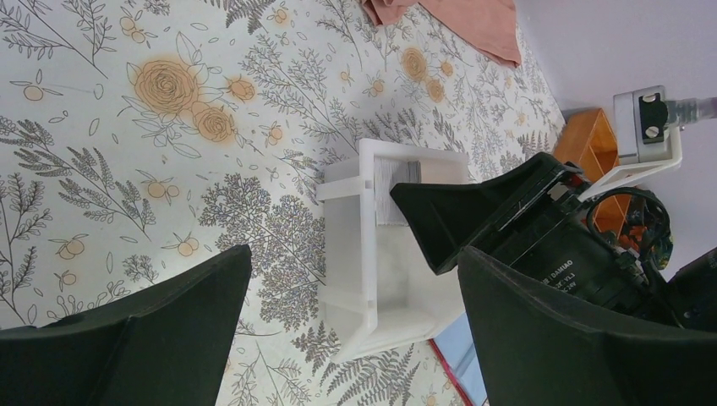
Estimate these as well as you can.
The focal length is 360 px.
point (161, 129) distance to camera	26.4 cm
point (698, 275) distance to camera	16.8 cm
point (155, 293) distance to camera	9.4 cm
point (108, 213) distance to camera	24.3 cm
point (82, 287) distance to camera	23.2 cm
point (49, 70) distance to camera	23.0 cm
